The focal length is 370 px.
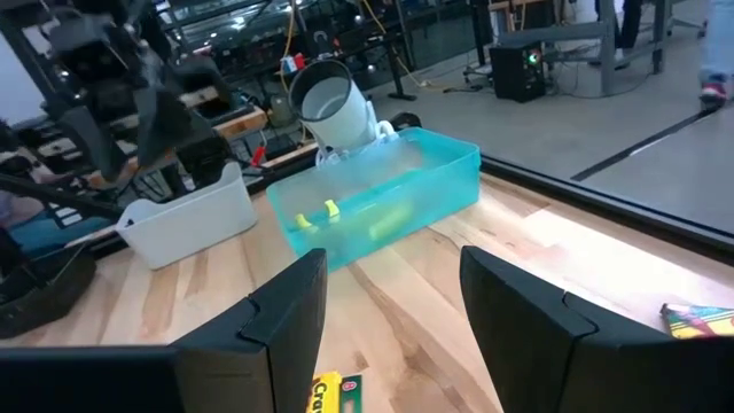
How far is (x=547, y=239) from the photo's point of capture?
0.37 metres

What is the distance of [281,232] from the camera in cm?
56.2

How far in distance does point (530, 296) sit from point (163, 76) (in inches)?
17.68

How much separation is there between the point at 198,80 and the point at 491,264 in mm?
354

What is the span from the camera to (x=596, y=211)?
15.01 inches

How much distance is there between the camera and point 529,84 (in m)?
3.25

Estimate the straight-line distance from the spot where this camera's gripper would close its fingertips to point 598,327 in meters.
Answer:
0.05

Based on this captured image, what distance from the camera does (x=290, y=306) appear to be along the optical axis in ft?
0.23

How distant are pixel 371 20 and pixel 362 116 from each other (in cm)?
402.6

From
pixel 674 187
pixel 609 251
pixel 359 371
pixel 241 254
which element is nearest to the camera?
pixel 359 371

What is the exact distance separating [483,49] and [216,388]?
4827mm

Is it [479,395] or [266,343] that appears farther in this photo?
[479,395]

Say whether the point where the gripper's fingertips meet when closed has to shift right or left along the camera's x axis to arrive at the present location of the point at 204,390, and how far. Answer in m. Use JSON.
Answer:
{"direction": "left", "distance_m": 0.028}

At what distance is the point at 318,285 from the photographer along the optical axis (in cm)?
8.9

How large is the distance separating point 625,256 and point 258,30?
4.13m

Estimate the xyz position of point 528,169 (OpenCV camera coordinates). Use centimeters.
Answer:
(21.1, -4.5, 48.1)

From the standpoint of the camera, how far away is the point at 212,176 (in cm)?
70.9

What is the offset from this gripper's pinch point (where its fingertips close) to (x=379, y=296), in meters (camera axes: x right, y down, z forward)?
(0.004, 0.072, 0.261)

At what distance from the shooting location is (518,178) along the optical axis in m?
0.48

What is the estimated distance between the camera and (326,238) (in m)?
0.41

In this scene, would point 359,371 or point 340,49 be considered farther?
point 340,49

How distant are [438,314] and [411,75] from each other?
15.465 ft

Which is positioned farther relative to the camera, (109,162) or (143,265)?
(143,265)

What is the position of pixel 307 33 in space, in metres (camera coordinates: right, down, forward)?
(-0.602, -1.816, 3.976)

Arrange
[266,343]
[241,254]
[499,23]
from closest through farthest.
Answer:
[266,343] < [241,254] < [499,23]

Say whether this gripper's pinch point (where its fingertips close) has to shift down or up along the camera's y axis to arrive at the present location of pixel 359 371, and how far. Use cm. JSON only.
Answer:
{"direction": "down", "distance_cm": 11.4}

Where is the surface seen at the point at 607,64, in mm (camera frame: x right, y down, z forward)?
(1869, -1075, 2856)
